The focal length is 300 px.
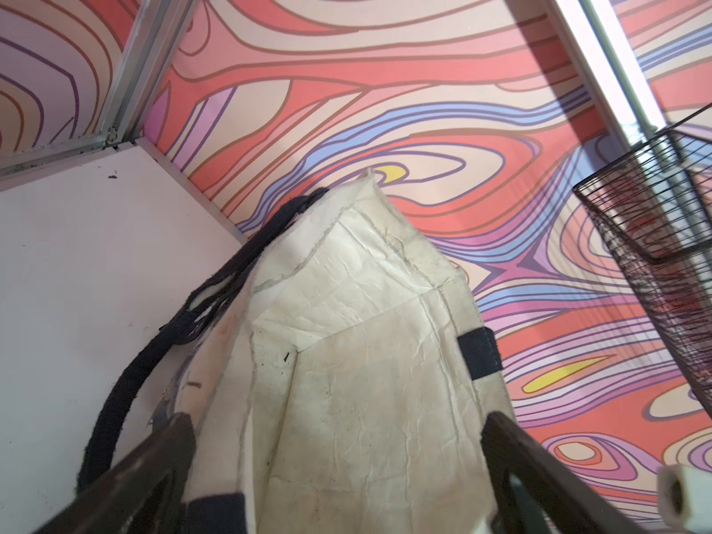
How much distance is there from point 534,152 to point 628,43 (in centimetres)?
11.2

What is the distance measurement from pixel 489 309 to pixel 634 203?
21.3 cm

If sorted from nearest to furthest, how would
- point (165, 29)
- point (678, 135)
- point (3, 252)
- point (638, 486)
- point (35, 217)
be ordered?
point (3, 252), point (35, 217), point (678, 135), point (165, 29), point (638, 486)

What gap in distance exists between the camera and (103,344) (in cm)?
25.8

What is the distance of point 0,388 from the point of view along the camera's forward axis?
0.200 meters

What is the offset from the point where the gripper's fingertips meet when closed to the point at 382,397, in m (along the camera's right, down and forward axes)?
(0.030, 0.067, 0.192)

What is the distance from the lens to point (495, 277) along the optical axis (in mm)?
462

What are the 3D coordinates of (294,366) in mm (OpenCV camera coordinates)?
(-71, 107, 341)

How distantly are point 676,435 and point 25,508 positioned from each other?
34.32 inches

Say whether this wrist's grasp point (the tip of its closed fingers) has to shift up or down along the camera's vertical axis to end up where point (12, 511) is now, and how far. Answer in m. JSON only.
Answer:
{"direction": "down", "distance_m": 0.100}

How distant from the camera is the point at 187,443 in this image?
3.13 inches

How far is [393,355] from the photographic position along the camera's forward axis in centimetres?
29.8

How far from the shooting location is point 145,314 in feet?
0.974

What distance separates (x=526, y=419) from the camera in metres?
0.604

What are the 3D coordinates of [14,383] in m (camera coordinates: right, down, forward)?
(-0.255, 0.082, 0.206)

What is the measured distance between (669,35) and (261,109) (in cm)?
42.9

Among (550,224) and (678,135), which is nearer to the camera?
(678,135)

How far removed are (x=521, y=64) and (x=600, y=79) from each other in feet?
0.239

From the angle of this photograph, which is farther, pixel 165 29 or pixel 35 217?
pixel 165 29

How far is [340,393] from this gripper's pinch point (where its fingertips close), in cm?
22.8

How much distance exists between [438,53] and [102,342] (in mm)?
436

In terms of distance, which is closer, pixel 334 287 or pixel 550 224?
pixel 334 287

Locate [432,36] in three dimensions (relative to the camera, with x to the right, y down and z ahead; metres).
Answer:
(0.082, -0.233, 0.326)

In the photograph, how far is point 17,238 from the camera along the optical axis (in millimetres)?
244

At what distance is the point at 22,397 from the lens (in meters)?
0.205

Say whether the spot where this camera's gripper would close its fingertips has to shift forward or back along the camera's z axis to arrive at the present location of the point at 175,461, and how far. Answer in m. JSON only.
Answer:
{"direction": "back", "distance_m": 0.021}

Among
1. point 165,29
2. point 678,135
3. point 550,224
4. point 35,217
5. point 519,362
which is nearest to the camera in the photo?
point 35,217
